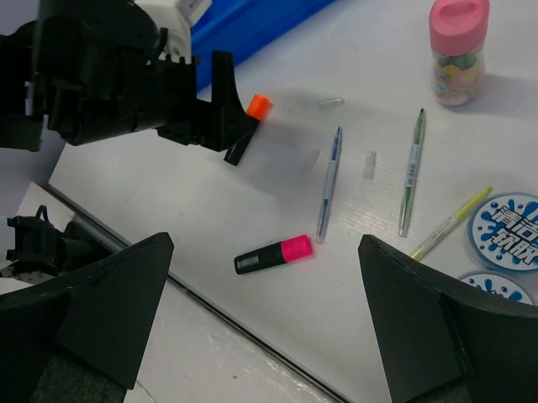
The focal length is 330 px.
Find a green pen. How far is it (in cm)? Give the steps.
Pixel: (414, 163)
Opposite edges: (401, 236), (423, 108)
Apparent size = sqrt((423 - 401)^2 + (236 - 108)^2) = 130 px
Physical size: about 14.4 cm
Distance = focal length * physical size / apparent size = 330 * 14.4 / 130 = 36.6 cm
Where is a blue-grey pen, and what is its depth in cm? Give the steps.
Pixel: (337, 144)
Opposite edges: (319, 242), (340, 128)
Apparent size = sqrt((340 - 319)^2 + (242 - 128)^2) = 116 px
Physical size: about 14.4 cm
Distance = focal length * physical size / apparent size = 330 * 14.4 / 116 = 41.0 cm
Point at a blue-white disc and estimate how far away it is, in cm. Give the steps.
Pixel: (503, 224)
Opposite edges: (502, 195), (502, 269)
Apparent size = 269 - 195 = 74 px
Physical size: about 5.8 cm
Distance = focal length * physical size / apparent size = 330 * 5.8 / 74 = 25.9 cm
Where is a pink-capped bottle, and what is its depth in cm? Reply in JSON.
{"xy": [458, 21], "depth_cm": 24.9}
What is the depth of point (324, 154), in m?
0.413
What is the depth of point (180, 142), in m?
0.358
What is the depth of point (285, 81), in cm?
46.6
